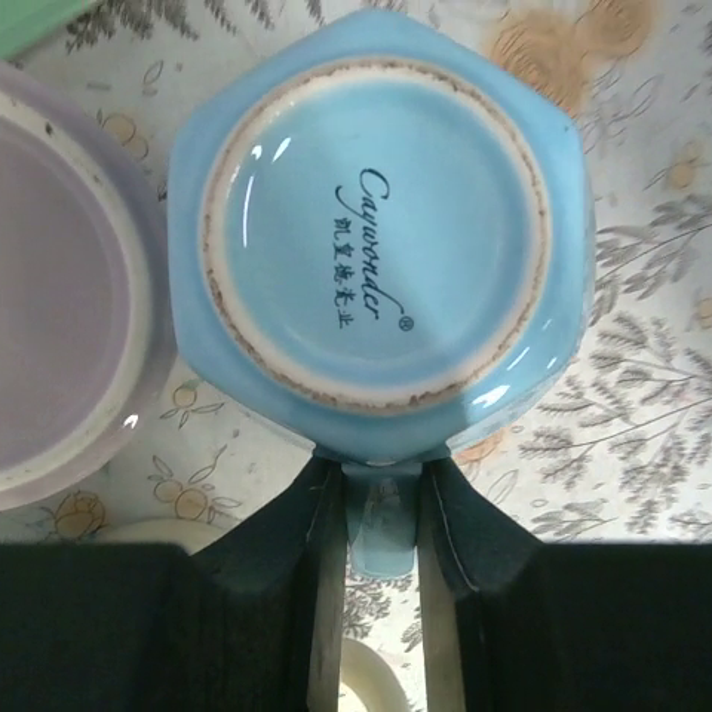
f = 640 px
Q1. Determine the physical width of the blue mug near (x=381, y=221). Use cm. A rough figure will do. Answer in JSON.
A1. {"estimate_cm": 6}

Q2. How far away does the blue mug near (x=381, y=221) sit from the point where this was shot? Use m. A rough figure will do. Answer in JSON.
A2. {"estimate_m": 0.09}

